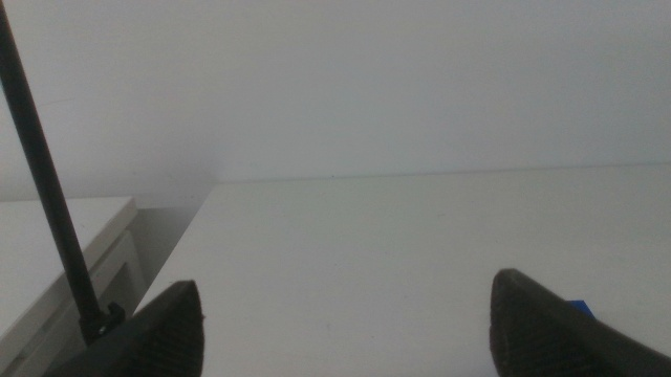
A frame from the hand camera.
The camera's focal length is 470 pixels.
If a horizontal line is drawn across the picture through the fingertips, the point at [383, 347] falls below it.
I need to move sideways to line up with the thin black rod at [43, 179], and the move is 26.1 cm left.
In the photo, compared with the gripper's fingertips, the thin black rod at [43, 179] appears higher.
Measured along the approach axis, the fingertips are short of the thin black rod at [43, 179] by 29.8 cm.
